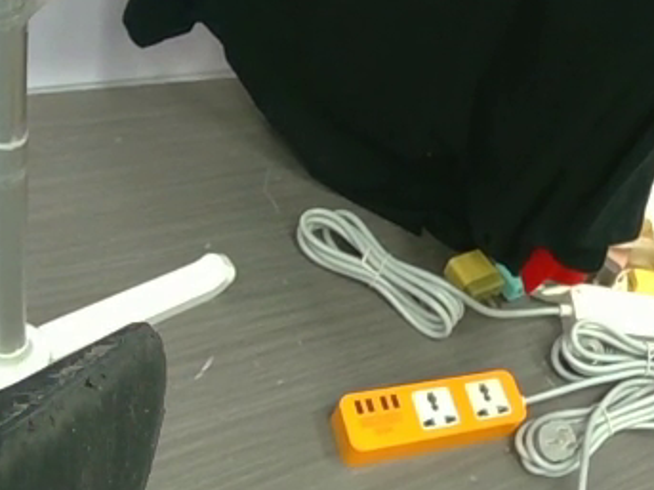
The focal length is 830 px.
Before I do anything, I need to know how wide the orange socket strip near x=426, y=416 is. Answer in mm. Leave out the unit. 53
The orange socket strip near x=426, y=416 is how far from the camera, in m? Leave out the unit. 0.662
